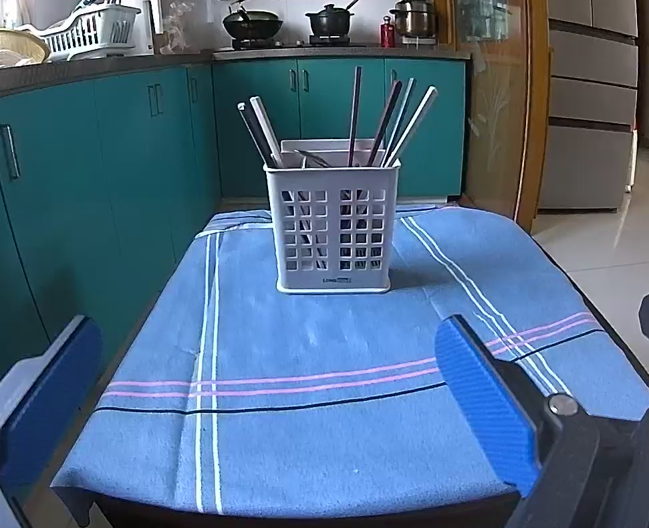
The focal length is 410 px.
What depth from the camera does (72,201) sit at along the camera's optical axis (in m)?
0.77

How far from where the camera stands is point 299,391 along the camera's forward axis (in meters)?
0.35

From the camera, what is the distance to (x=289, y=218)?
45.0 centimetres

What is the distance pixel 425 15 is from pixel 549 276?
2030 millimetres

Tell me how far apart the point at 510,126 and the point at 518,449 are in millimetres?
1676

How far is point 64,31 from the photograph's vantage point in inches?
35.18

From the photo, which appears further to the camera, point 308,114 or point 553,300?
point 308,114

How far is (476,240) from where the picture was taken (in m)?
0.60

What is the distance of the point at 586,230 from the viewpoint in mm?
1819

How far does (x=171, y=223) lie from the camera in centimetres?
137.9

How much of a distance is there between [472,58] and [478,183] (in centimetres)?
62.2

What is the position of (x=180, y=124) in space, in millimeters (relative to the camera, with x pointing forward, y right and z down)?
(1414, -536, -517)

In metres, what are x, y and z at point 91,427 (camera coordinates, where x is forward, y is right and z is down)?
(0.290, -0.189, 0.147)

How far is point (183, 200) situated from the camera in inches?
59.39

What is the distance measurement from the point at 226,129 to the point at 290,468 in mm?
1894

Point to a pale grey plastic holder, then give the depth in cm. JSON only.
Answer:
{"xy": [331, 231], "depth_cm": 45.9}

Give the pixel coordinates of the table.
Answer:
(595, 310)

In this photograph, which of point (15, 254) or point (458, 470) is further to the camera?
point (15, 254)

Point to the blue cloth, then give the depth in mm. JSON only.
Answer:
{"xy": [301, 412], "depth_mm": 332}

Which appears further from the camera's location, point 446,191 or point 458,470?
point 446,191
